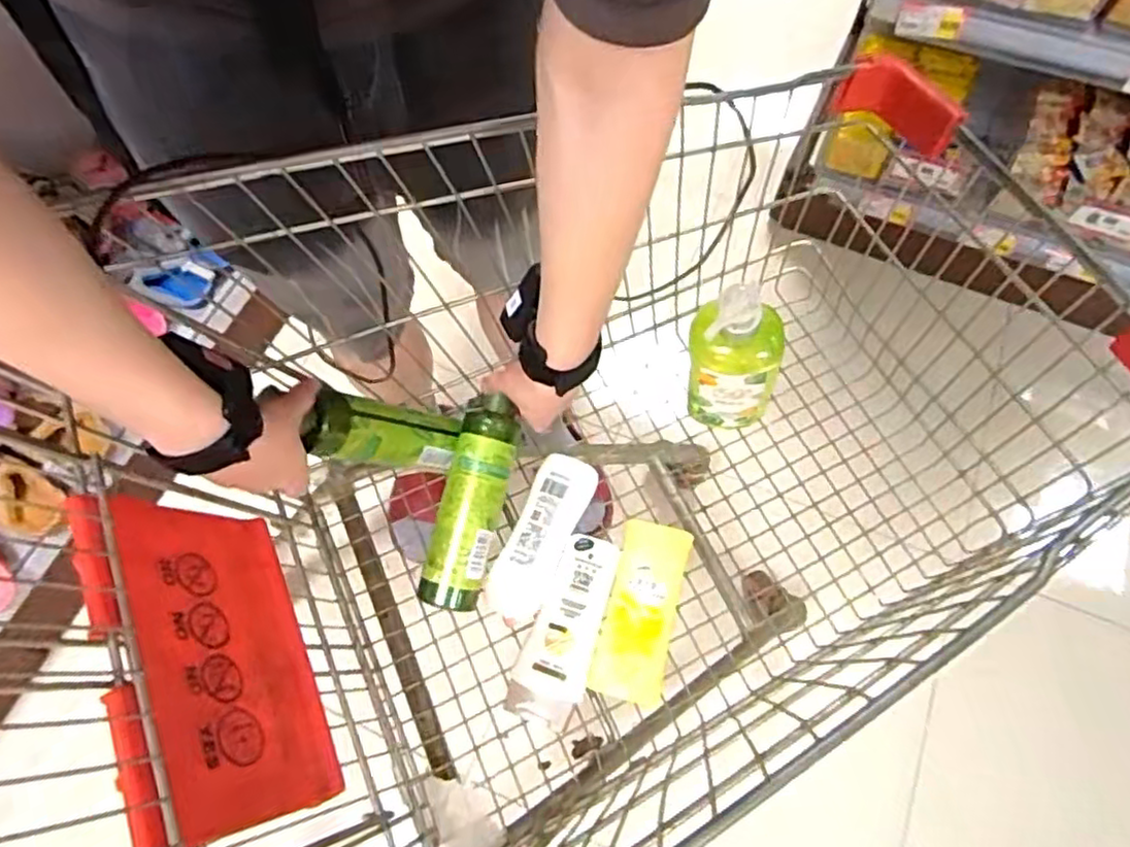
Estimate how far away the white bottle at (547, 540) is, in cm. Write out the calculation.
Edges: (580, 460), (503, 619)
Physical span: about 17.7 cm
Span in pixels = sqrt((580 - 503)^2 + (619 - 460)^2) = 177 px
Focal length: about 700 px
Depth = focal length * physical span / span in pixels = 700 * 17.7 / 177 = 70.0 cm
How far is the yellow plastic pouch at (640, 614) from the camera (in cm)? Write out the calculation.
Edges: (663, 524), (621, 701)
Physical span: about 17.0 cm
Span in pixels = sqrt((663 - 621)^2 + (701 - 524)^2) = 182 px
Depth = focal length * physical span / span in pixels = 700 * 17.0 / 182 = 65.4 cm
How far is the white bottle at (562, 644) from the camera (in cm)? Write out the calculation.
Edges: (607, 540), (532, 720)
Physical span: about 18.7 cm
Span in pixels = sqrt((607 - 532)^2 + (720 - 540)^2) = 195 px
Depth = focal length * physical span / span in pixels = 700 * 18.7 / 195 = 67.1 cm
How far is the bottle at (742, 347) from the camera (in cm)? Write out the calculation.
Edges: (736, 284), (736, 428)
Physical span: about 13.2 cm
Span in pixels = 428 - 284 = 144 px
Depth = focal length * physical span / span in pixels = 700 * 13.2 / 144 = 64.2 cm
